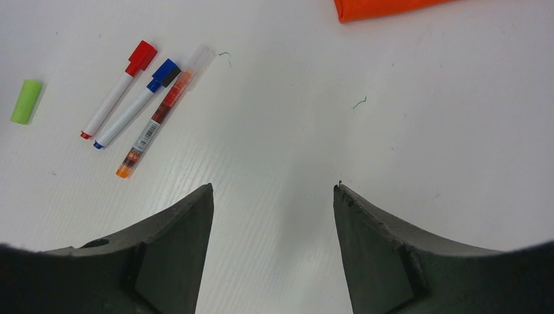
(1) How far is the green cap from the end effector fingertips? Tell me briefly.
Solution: 26.3 centimetres away.
